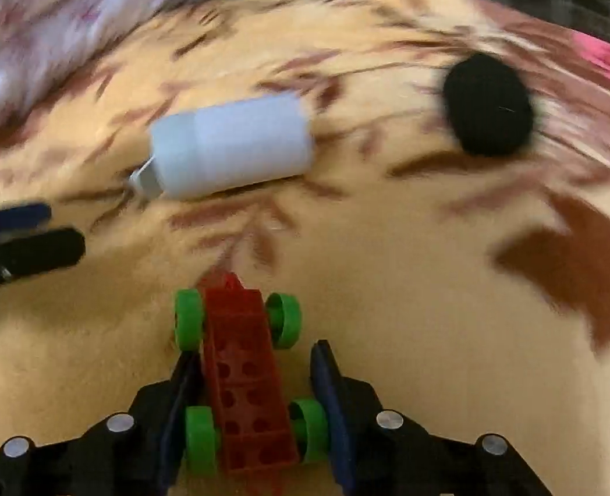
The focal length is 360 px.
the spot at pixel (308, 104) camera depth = 24.2 cm
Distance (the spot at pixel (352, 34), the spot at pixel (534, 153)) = 23.5 cm
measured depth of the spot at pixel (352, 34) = 33.1 cm
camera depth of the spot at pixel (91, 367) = 12.0 cm
